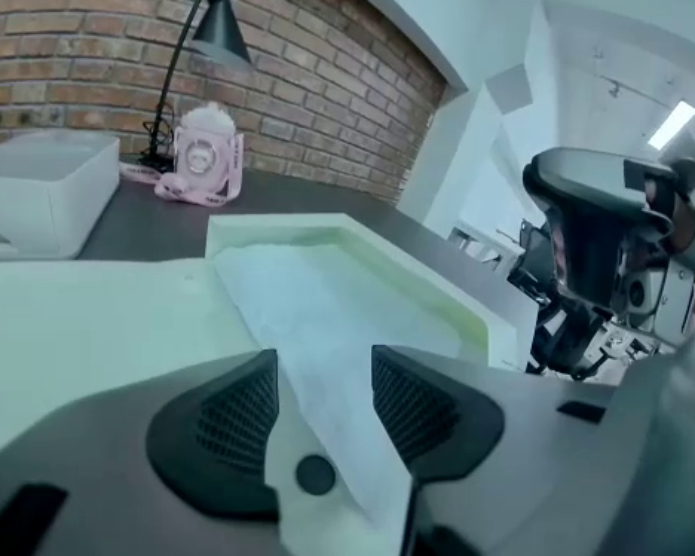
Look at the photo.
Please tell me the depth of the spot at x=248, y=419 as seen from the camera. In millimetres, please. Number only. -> 77
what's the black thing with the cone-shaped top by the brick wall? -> it's a desk lamp.
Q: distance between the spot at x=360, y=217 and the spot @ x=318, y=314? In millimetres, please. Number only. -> 435
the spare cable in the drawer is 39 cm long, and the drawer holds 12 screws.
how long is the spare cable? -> 39 cm
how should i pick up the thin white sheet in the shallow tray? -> gently, by one edge
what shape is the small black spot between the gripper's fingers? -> it's round, like a circle.
